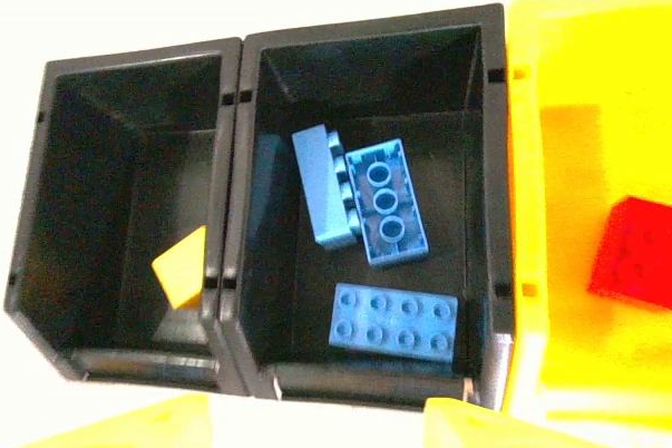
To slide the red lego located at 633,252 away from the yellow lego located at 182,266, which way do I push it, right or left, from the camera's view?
Right.

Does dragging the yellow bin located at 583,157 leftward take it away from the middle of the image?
No.

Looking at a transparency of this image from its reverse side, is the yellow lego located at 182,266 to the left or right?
Right.

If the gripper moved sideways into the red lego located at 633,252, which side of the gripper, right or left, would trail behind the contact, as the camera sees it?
Left.

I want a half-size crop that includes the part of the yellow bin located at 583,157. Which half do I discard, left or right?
Left.

